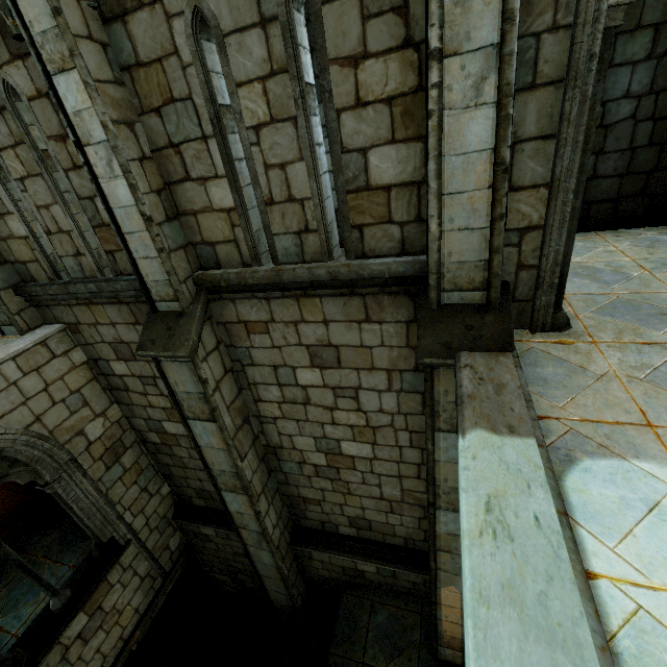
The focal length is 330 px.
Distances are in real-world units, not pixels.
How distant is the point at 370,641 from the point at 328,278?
704 centimetres

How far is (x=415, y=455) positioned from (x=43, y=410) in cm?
620

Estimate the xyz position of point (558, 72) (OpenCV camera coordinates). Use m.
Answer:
(1.65, -1.91, 2.45)

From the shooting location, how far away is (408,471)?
545 cm

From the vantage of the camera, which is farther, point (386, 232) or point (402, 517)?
point (402, 517)

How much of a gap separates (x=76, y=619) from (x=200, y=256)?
281 inches

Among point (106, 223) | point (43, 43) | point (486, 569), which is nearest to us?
point (486, 569)

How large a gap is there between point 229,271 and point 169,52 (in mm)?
2232

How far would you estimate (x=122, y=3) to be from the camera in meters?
3.17

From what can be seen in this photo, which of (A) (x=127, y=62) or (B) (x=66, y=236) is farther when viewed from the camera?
(B) (x=66, y=236)

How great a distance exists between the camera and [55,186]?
14.8 feet

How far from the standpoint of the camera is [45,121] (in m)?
4.04

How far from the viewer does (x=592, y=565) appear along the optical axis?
1660 millimetres

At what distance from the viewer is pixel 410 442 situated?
5.09 m

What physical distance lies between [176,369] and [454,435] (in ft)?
12.3

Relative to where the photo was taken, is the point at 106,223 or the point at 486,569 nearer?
the point at 486,569

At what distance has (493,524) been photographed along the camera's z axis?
182cm

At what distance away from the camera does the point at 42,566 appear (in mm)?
7734

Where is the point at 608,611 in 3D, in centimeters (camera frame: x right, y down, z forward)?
(124, 125, 150)

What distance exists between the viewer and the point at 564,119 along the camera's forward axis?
98.3 inches

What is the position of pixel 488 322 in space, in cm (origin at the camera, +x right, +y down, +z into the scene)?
(150, -11, 322)

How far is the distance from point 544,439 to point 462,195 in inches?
80.0

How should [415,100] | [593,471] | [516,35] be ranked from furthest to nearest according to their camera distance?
1. [415,100]
2. [516,35]
3. [593,471]
